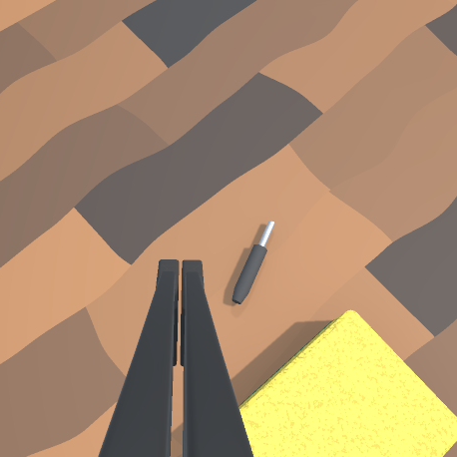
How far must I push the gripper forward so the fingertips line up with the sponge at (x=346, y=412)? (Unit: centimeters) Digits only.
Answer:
4.7
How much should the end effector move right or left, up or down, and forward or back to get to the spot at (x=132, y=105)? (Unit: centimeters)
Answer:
3.3 to the left / 2.5 up / 19.6 forward
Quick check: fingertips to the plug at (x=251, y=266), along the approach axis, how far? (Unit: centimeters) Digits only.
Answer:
11.2
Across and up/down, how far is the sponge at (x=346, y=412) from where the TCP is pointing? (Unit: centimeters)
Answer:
7.4 to the right / 9.2 down
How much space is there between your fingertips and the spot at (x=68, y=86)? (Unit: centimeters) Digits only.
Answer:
22.2
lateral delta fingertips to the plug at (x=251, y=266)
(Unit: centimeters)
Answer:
3.8 to the right
